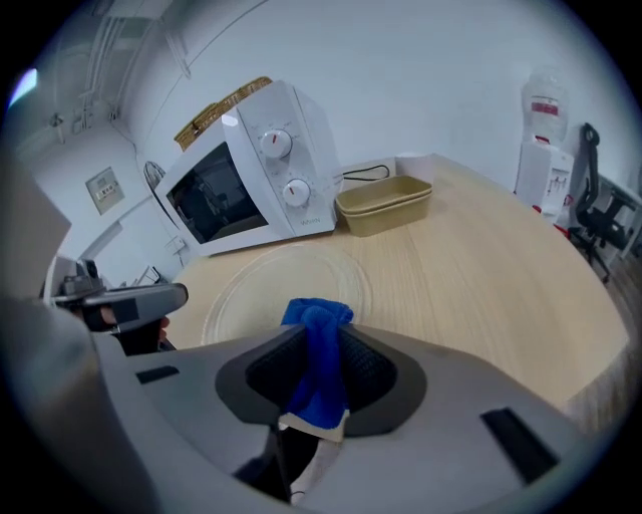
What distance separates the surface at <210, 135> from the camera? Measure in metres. 0.178
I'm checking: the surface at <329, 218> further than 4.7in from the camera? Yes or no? Yes.
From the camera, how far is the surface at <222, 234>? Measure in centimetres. 33.1
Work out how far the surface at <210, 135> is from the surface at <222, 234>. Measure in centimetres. 22.2
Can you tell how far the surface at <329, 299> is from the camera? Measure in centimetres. 18.1
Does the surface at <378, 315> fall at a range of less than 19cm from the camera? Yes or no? Yes.
